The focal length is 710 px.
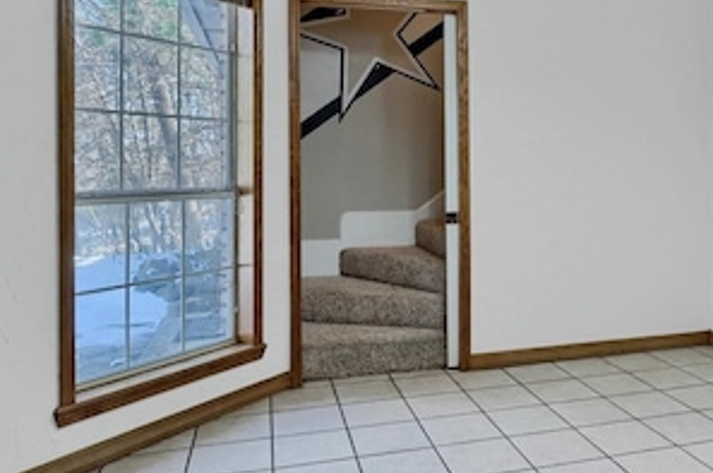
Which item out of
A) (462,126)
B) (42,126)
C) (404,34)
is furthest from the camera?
(404,34)

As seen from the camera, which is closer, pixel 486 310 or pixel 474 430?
pixel 474 430

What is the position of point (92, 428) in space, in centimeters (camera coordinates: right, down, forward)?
(-101, 74, 312)

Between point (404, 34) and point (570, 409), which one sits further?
point (404, 34)

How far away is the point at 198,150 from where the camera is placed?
3513 millimetres

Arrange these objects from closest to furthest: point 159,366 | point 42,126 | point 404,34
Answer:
1. point 42,126
2. point 159,366
3. point 404,34

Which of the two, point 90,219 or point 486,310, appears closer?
point 90,219

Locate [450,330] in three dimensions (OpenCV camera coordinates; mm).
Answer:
(575, 544, 4228)

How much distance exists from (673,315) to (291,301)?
2.40 m

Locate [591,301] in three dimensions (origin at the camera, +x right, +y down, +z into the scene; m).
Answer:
(1.46, 0.40, 4.27)

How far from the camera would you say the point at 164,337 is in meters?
3.48

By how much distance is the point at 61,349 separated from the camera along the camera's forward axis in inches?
117

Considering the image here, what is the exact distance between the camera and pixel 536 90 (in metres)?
4.08

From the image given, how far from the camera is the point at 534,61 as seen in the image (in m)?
4.05

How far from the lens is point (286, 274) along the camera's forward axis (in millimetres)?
3896

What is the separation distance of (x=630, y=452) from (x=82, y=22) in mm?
2855

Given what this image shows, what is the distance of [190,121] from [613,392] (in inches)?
99.3

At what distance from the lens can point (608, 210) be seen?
13.8 ft

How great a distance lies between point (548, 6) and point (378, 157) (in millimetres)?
2047

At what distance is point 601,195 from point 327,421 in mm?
2087

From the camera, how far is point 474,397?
147 inches

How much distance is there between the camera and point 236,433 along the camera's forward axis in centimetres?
343

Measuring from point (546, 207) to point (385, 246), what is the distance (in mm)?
1731
